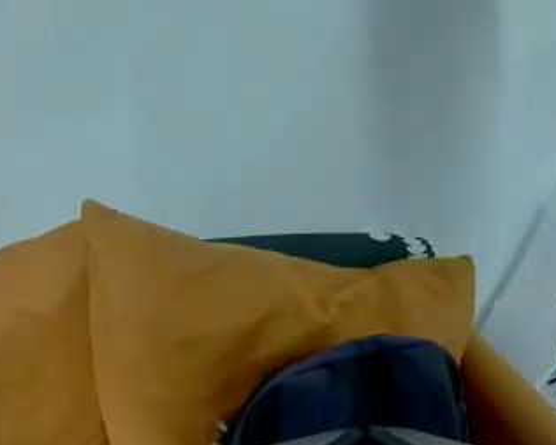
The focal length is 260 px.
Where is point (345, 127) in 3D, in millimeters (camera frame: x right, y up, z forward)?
(92, 142, 387)

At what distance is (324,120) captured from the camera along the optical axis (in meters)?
0.377

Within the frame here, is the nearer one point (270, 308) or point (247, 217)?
point (270, 308)

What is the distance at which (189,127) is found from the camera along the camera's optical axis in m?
0.345

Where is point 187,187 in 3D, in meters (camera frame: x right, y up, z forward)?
(-0.119, 0.048, 0.369)

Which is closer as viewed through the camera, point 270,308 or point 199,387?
point 199,387

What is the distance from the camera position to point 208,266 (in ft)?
0.740

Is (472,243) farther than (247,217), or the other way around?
(472,243)

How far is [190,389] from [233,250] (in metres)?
0.130

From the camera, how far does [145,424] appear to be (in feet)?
0.552

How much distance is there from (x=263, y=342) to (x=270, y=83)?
1.011 ft

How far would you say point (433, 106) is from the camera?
1.301 feet

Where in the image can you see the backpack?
[352, 386]

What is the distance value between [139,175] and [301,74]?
237 mm

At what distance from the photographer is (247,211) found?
398 millimetres

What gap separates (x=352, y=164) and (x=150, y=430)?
0.411 metres

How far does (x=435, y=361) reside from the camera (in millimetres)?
152

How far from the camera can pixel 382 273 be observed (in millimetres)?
312
